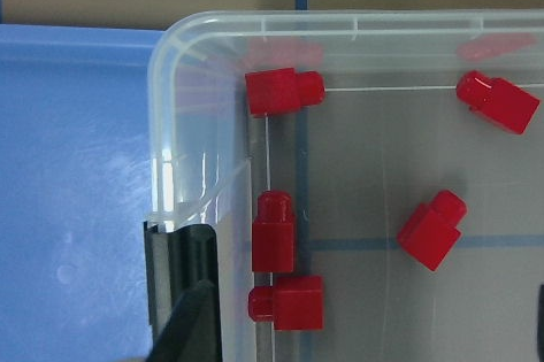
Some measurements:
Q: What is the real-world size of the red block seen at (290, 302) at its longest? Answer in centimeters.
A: Roughly 5.5 centimeters at its longest.
